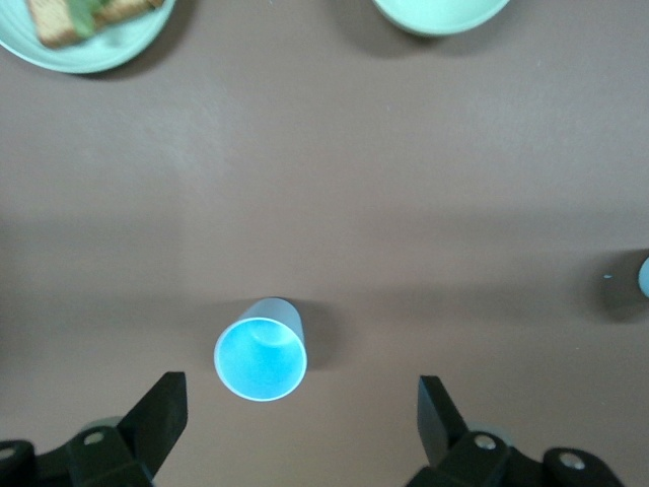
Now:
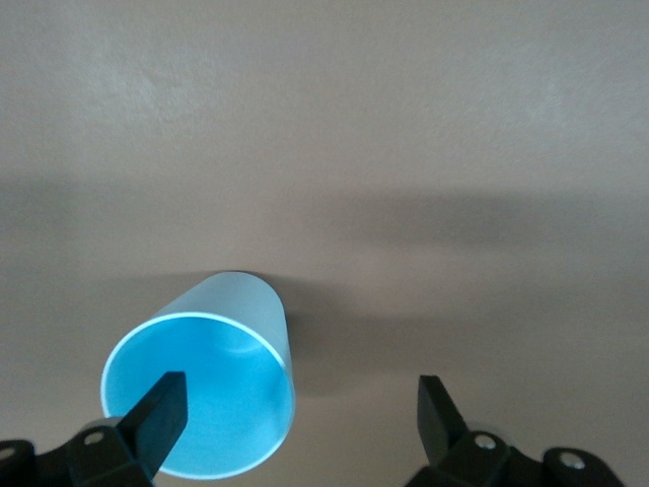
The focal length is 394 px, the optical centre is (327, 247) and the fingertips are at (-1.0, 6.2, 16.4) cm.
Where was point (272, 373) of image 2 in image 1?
[296, 353]
